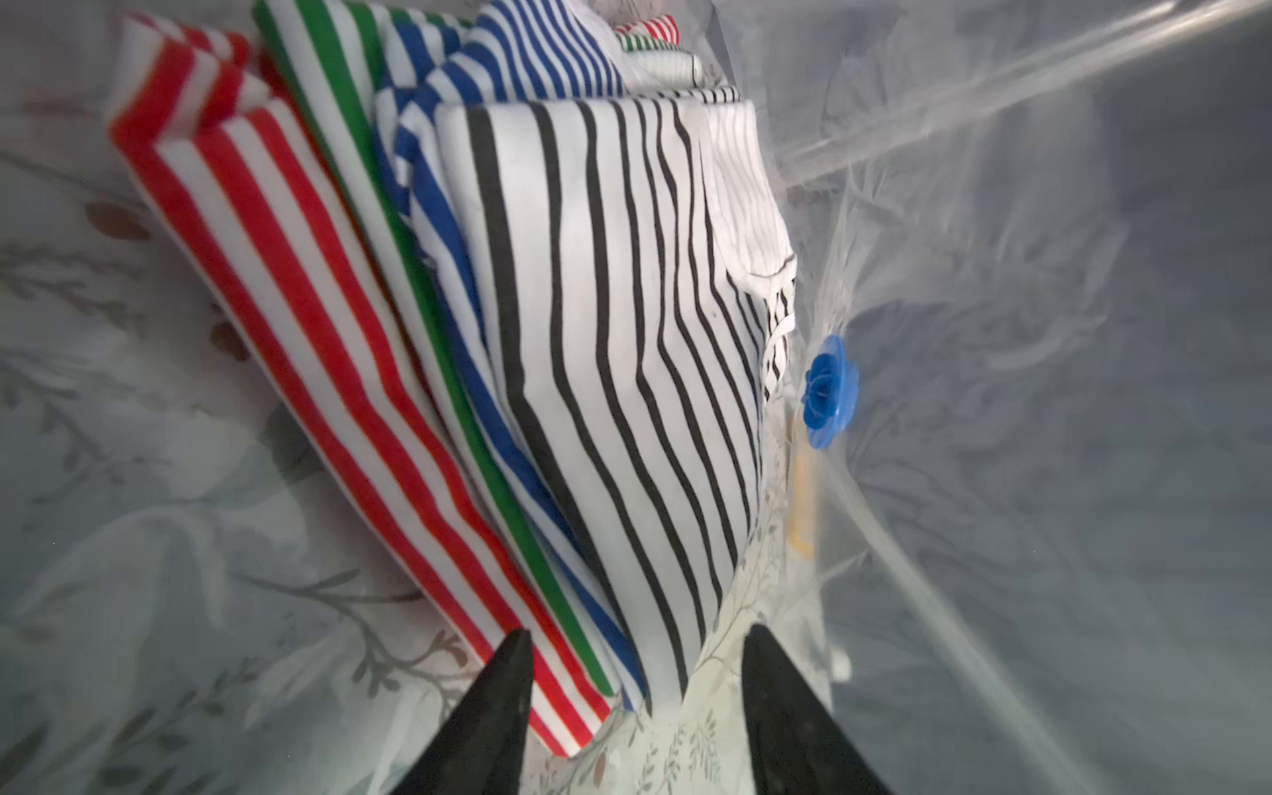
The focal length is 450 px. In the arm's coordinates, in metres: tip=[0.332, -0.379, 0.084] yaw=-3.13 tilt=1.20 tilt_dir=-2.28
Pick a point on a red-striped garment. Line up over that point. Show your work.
Red-striped garment: pixel (214, 144)
Where the gripper would land: (476, 630)
Offset right in the image ≈ -0.077 m
Offset up in the image ≈ 0.080 m
Image right, in the arm's axes = (cos(yaw), sin(yaw)) = (cos(-3.13), sin(-3.13)) = (-1.000, -0.012)
Image up, in the arm's axes = (-sin(yaw), cos(yaw)) = (0.012, -1.000)
Move = offset right × image right + offset up × image up = -0.077 × (-1.000, -0.012) + 0.080 × (0.012, -1.000) = (0.078, -0.079) m
Goal = tip + move = (0.332, -0.379) + (0.078, -0.079) = (0.410, -0.458) m
Distance to move = √(0.078² + (-0.079)²) = 0.111 m
Lined up to begin with (within 0.02 m)? 0.111 ≥ 0.02, so no
